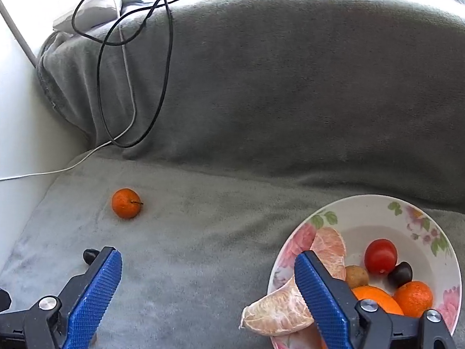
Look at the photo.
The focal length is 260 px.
Splitting the photo down the middle, which half would be safe to throw away if the dark fruit at pixel (401, 274) is needed, left or right?
=> left
If depth is the z coordinate along the optical axis, pointing away from the lens, is the depth of the dark fruit at pixel (401, 274) higher than that of the brown fruit at pixel (125, 201)?
=> no
Suppose this photo were printed on window glass so it reads correctly from indoors. Seen from outdoors, is the brown fruit at pixel (125, 201) to the left or right of the dark fruit at pixel (401, 274)?
=> right
If each half of the frame held a separate inventory, which half's inventory, right or left, would be missing the floral-rimmed white ceramic plate at pixel (364, 218)?
=> left
